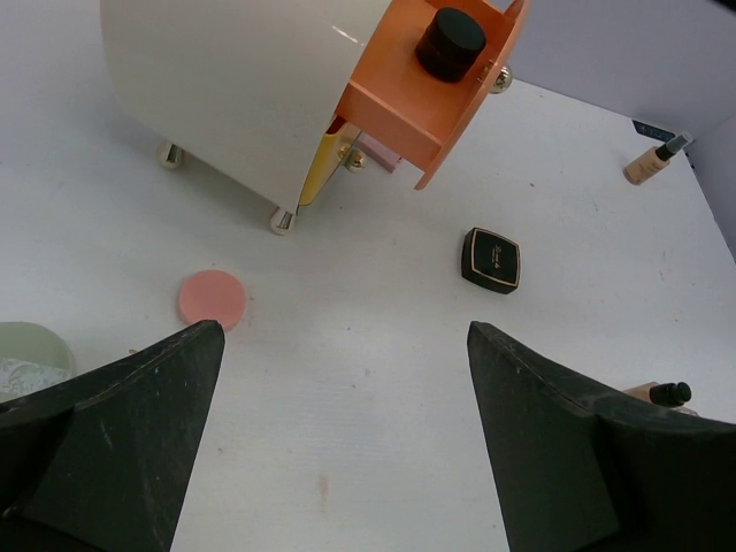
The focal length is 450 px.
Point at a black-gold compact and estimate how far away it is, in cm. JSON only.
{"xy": [491, 258], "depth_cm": 51.1}
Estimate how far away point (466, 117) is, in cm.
27.6
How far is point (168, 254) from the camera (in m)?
0.402
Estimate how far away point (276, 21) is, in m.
0.263
